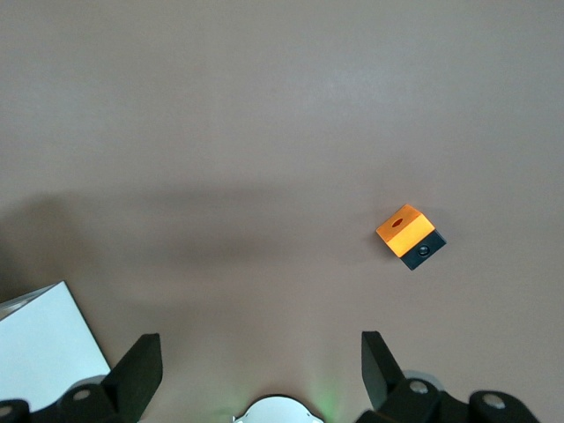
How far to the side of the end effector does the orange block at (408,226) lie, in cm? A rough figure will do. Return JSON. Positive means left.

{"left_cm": -21}

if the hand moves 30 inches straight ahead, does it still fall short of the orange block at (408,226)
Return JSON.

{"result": false}

